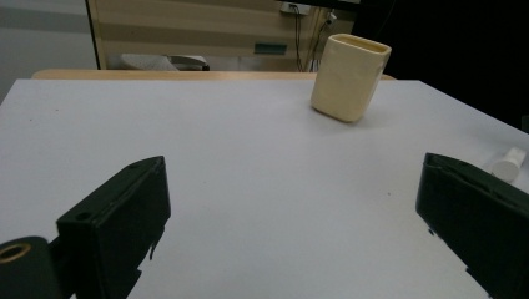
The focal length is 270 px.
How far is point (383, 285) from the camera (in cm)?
20.0
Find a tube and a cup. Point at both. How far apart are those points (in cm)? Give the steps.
Tube: pixel (510, 163), depth: about 35.4 cm
Cup: pixel (349, 75), depth: about 37.3 cm
Offset in the image plane: about 24.0 cm
Depth offset = 37.3 - 35.4 = 1.9 cm
Total distance = sqrt(offset in the image plane^2 + depth offset^2) = sqrt(24.0^2 + 1.9^2) = 24.1 cm
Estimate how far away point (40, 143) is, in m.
0.261
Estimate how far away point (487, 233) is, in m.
0.067
